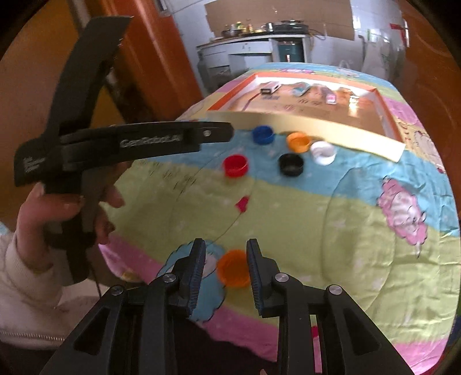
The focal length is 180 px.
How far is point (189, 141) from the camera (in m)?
0.101
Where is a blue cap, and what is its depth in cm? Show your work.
Pixel: (263, 134)
Opposite edges: (252, 136), (274, 133)
Size in pixels = √((274 - 252)² + (136 - 133)²) = 22 px
Actual size ≈ 3.0 cm
Depth = focal length × actual size / size in pixels = 180 × 3.0 / 22 = 24.5 cm
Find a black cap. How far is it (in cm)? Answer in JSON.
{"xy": [290, 164], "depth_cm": 18.4}
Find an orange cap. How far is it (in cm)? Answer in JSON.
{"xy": [232, 267], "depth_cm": 13.3}
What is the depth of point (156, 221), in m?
0.193
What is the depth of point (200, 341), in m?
0.107
